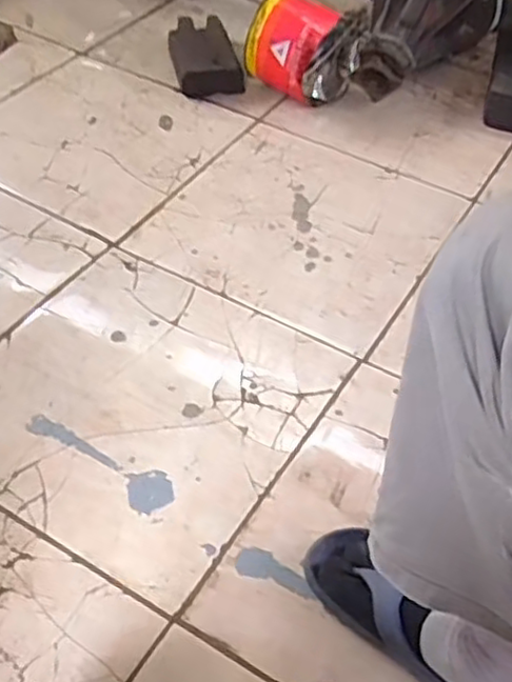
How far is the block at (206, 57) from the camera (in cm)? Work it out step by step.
Edges: (209, 15), (209, 98)
Physical size ≈ 16.0 cm
Apparent size = 98 − 15 = 83 px
Focal length ≈ 710 px
Depth = focal length × physical size ÷ apparent size = 710 × 16.0 ÷ 83 = 136.9 cm
